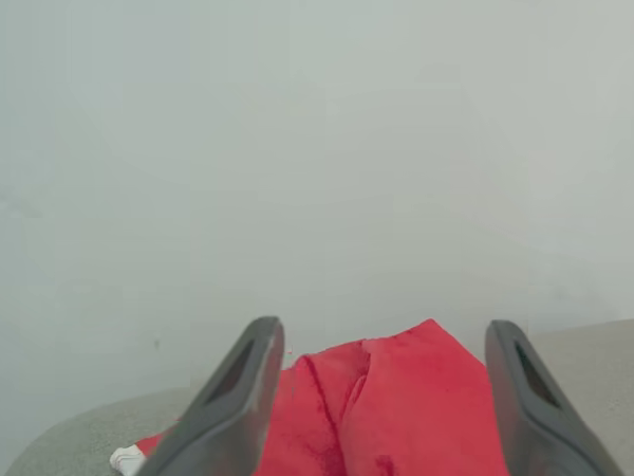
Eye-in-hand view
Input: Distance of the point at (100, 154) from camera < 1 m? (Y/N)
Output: Y
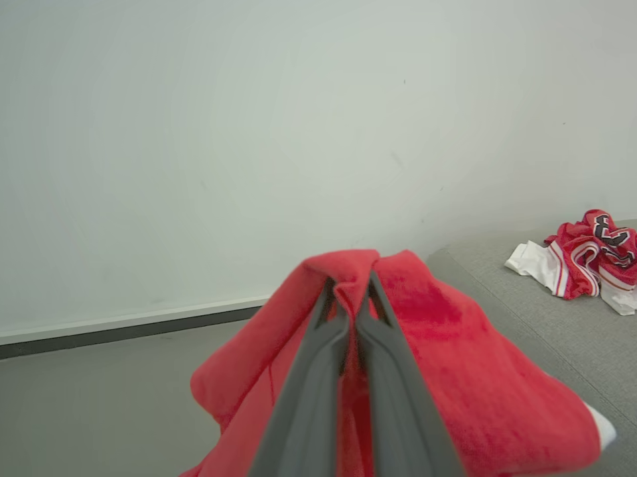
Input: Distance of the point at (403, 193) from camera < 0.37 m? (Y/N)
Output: N
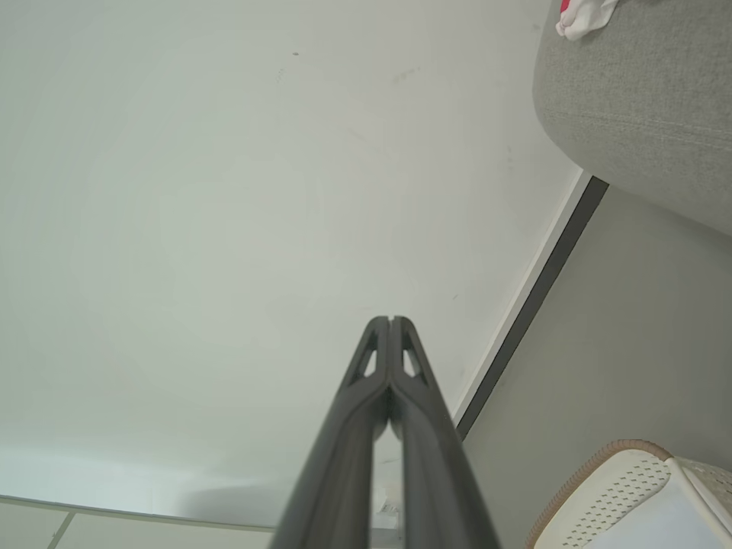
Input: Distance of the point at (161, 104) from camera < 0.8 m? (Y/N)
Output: Y
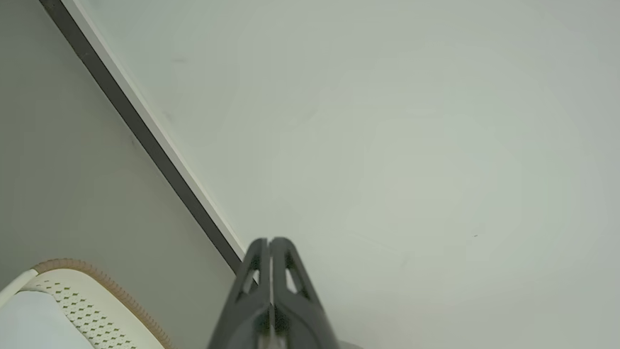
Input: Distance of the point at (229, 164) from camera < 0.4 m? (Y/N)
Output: N
